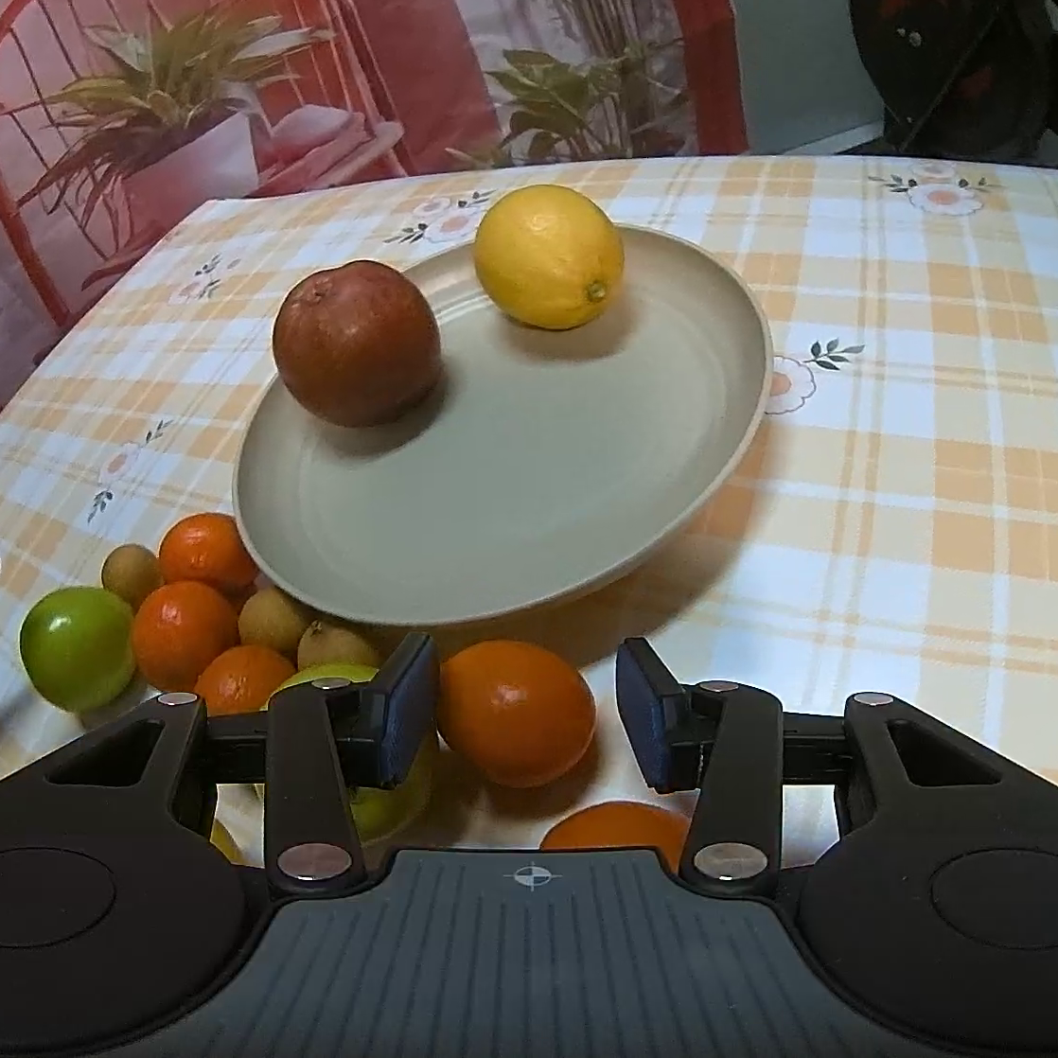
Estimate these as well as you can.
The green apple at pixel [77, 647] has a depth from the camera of 20.4 centimeters.
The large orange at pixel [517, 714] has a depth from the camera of 15.2 centimeters.
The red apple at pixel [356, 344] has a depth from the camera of 24.0 centimeters.
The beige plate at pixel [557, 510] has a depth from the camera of 22.4 centimeters.
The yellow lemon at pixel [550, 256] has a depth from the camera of 24.8 centimeters.
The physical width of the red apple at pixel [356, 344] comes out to 6.3 centimeters.
